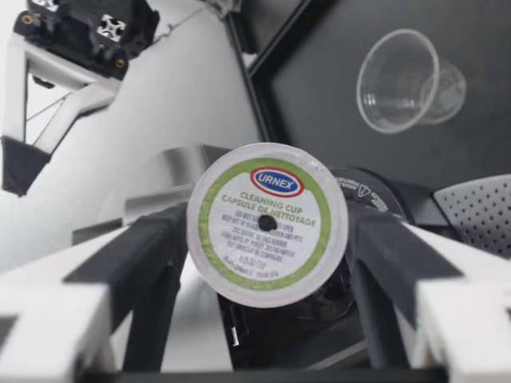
Q1. Teleop here, how wide is the cup so I can set the jaws? Answer in a sentence.
A1. A gripper closing on the cup needs an opening of about 10 centimeters.

